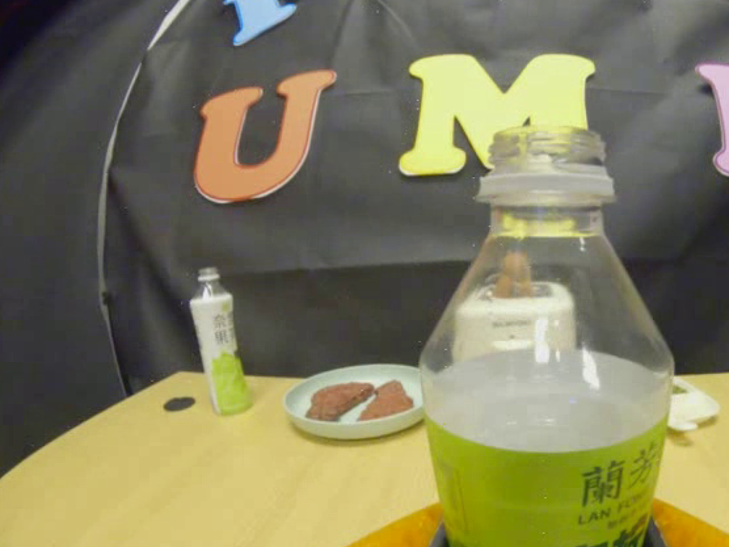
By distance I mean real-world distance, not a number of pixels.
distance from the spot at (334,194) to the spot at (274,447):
475 millimeters
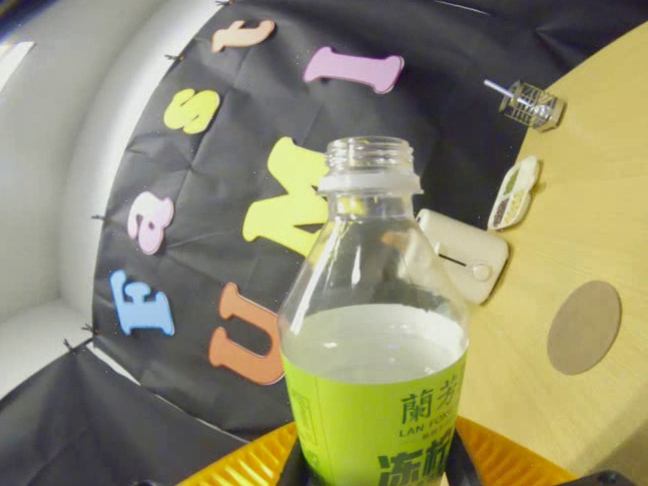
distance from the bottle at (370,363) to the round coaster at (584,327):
283 millimeters
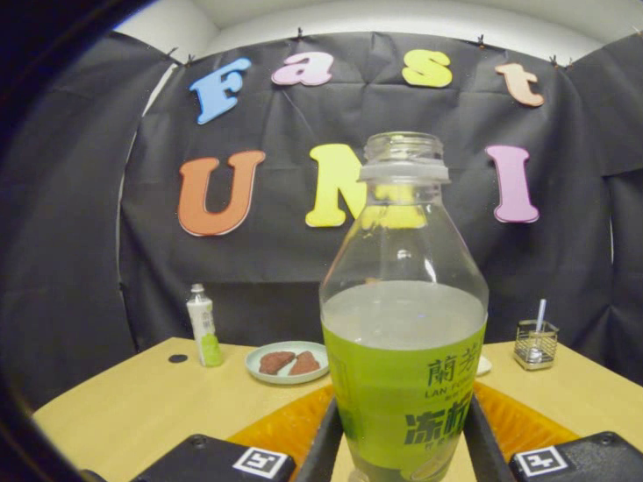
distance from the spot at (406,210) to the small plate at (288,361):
573 millimeters
